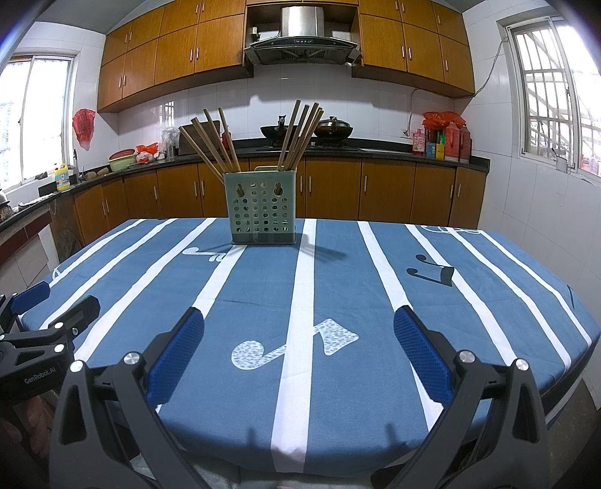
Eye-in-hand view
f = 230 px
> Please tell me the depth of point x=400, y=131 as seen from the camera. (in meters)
1.834
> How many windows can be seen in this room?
There are two windows, one on each side.
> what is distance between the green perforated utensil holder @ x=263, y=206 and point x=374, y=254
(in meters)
0.224
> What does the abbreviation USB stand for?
Universal Serial Bus
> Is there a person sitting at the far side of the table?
No, nobody is sitting there.
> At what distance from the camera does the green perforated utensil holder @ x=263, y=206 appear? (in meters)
0.416
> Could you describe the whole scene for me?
This is a kitchen with white tiled walls, brown wooden cabinets and a dark countertop running around the room. In front is a table covered with a blue and white striped cloth, with a perforated holder of long sticks standing on it. Black gripper parts with blue pads reach in from the bottom of the view.
